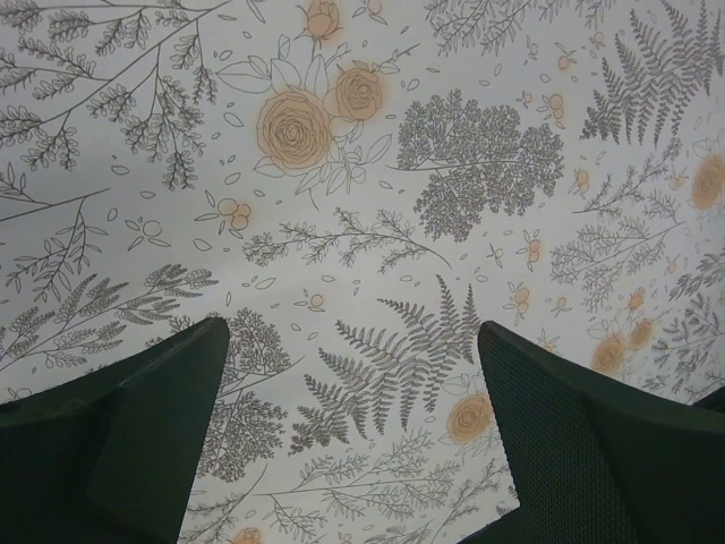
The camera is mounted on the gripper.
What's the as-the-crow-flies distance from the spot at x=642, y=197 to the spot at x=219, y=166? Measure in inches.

12.7

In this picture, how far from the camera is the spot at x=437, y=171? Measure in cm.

26.5

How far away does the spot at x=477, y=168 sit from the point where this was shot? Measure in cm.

27.6

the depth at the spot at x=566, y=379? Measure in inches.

3.6

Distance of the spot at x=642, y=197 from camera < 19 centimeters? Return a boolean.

False

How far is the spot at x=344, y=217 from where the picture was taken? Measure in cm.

24.8

